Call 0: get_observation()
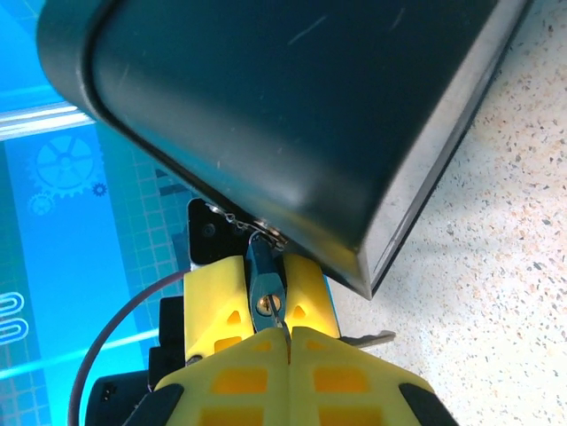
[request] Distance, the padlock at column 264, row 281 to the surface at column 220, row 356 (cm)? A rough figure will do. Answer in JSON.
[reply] {"value_cm": 4}
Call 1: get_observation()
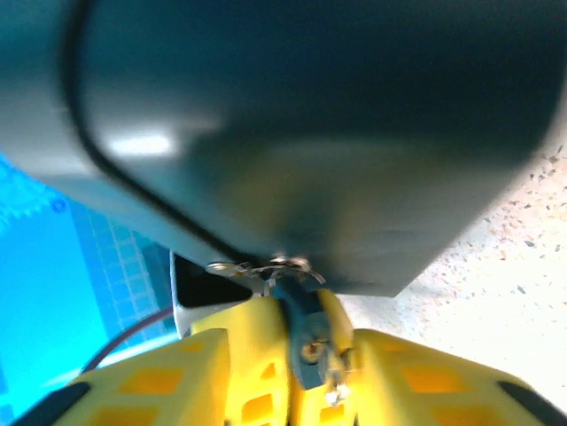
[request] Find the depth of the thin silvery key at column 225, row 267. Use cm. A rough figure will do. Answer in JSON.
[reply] {"value_cm": 11}
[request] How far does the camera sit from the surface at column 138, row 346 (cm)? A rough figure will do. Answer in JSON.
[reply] {"value_cm": 69}
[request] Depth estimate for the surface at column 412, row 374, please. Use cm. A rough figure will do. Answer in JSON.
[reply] {"value_cm": 7}
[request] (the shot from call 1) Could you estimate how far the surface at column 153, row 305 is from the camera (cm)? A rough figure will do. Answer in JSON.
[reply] {"value_cm": 71}
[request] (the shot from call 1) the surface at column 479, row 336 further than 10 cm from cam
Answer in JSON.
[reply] {"value": true}
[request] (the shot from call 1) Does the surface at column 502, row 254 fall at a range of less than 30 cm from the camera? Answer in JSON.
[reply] {"value": true}
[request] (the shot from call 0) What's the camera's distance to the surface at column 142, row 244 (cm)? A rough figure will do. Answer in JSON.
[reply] {"value_cm": 75}
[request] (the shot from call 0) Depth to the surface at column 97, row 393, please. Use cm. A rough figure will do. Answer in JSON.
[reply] {"value_cm": 22}
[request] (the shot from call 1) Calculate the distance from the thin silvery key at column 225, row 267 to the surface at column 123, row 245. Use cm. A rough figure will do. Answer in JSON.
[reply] {"value_cm": 68}
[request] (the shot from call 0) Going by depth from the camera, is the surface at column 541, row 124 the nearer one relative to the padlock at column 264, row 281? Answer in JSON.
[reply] {"value": false}
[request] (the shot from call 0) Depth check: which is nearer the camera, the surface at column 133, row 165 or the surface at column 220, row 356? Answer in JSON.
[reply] {"value": "surface at column 220, row 356"}
